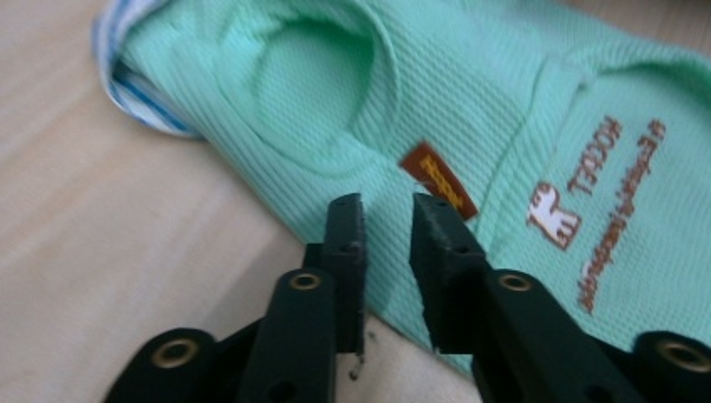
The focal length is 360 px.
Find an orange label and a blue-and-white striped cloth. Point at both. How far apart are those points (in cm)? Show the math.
Orange label: pixel (423, 163), depth ≈ 11.4 cm
Blue-and-white striped cloth: pixel (134, 94), depth ≈ 12.8 cm
Offset in the image plane ≈ 10.3 cm
Depth offset = 12.8 - 11.4 = 1.4 cm
Distance = √(offset in the image plane² + depth offset²) = √(10.3² + 1.4²) = 10.4 cm
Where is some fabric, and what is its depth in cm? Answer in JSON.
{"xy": [555, 106], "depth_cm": 13.4}
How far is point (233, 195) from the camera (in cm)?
12.5
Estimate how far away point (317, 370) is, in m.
0.05
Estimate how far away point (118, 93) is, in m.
0.13
